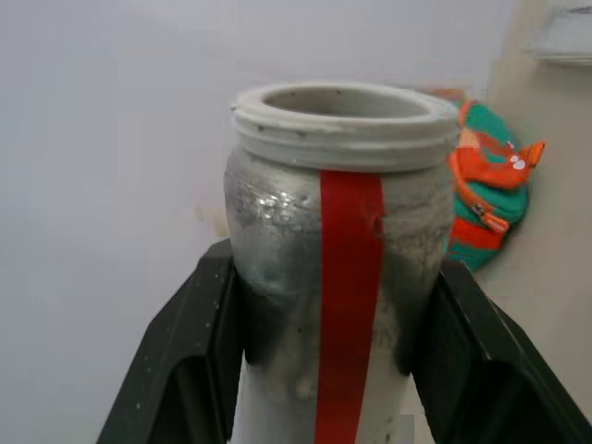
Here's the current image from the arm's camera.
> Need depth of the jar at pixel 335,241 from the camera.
5.9 cm.
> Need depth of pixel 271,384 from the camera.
7.8 cm.
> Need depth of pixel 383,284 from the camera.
6.3 cm.
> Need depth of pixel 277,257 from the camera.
6.3 cm.
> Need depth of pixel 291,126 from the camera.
5.6 cm.
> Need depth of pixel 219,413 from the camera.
6.4 cm.
